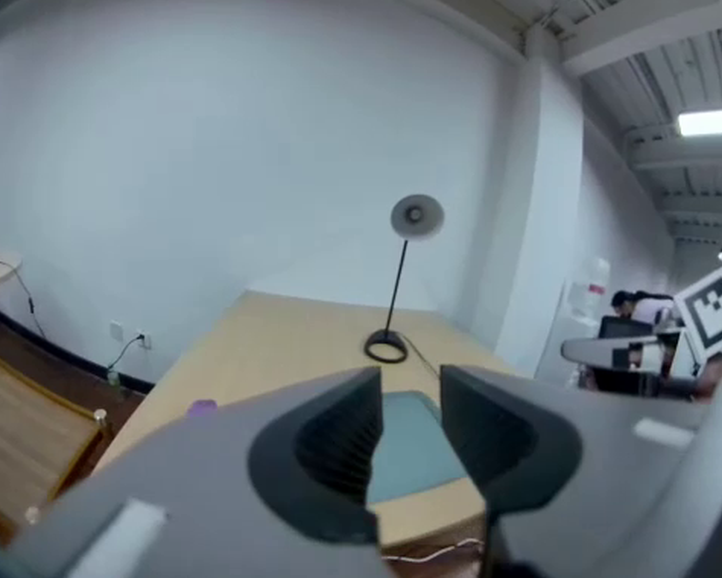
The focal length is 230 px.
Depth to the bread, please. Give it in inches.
I don't see any bread in this image.
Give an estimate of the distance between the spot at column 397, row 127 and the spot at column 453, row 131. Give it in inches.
12.9 in
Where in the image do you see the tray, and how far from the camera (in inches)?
column 400, row 455, 14.6 in
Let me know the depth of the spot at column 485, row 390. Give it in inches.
3.2 in
